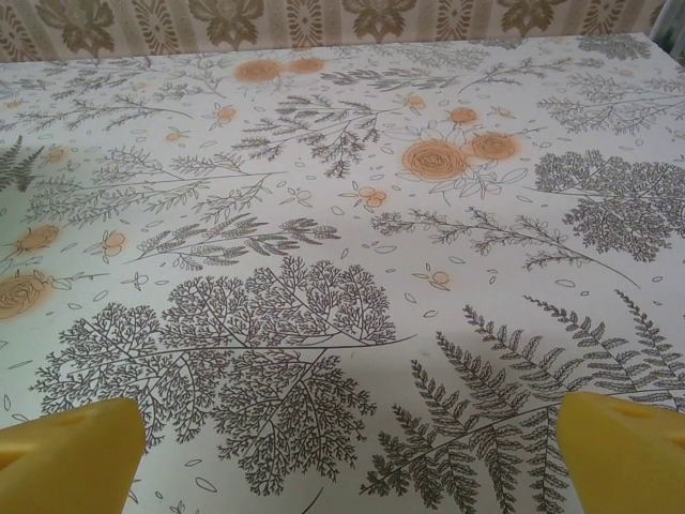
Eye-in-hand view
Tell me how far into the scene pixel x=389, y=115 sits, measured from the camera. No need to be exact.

Approx. 30 cm.

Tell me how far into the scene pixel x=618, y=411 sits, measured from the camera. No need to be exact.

Approx. 8 cm.

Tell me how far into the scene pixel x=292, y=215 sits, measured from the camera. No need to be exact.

Approx. 23 cm.

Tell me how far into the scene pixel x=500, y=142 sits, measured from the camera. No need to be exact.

Approx. 27 cm.

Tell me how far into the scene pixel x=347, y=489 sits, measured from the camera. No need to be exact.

Approx. 15 cm.

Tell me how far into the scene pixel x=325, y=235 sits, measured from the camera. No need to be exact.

Approx. 22 cm.

